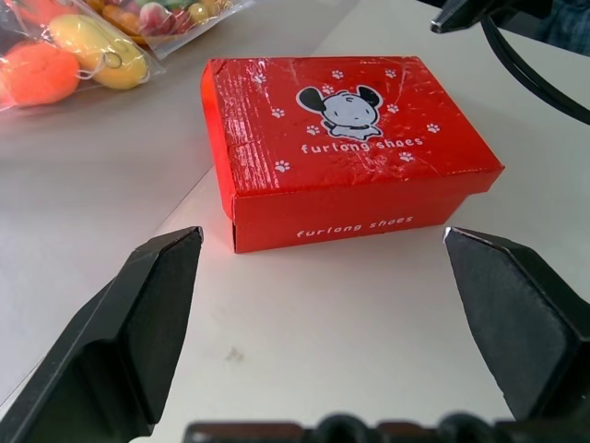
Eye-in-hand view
From the viewpoint of this photo, point (147, 377) is sixty-seven millimetres away.
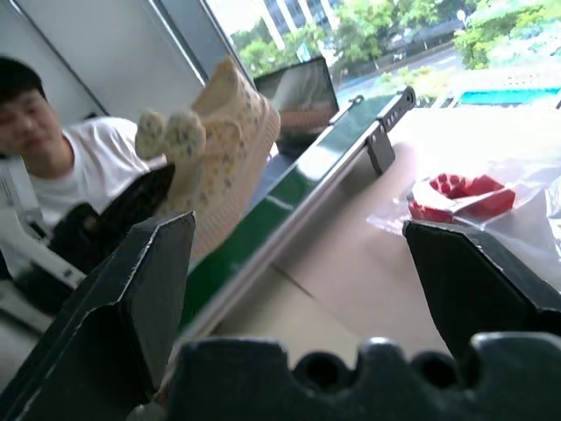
From the viewpoint of this photo, point (323, 183) is four hundred forty-four millimetres away.
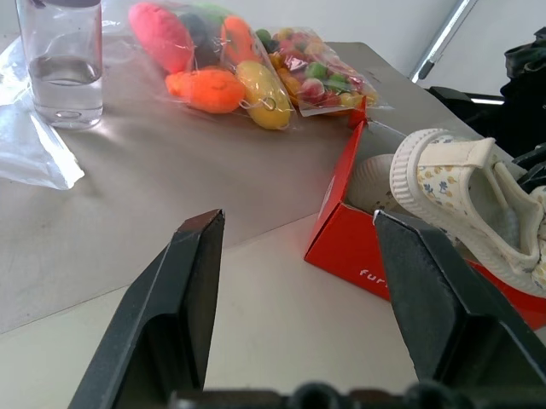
From the viewpoint of this photo, point (160, 101) is three hundred sixty-seven millimetres away.
